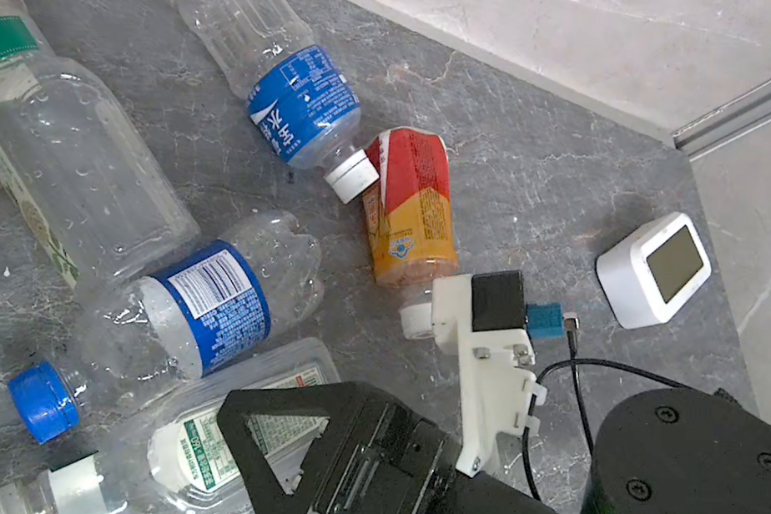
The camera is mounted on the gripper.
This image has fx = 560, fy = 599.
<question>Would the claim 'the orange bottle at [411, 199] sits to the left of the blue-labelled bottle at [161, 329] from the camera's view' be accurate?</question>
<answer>no</answer>
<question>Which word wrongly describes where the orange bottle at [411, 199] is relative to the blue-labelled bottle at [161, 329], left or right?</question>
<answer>left</answer>
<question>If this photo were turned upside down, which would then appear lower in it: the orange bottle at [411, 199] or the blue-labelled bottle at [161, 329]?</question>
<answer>the orange bottle</answer>
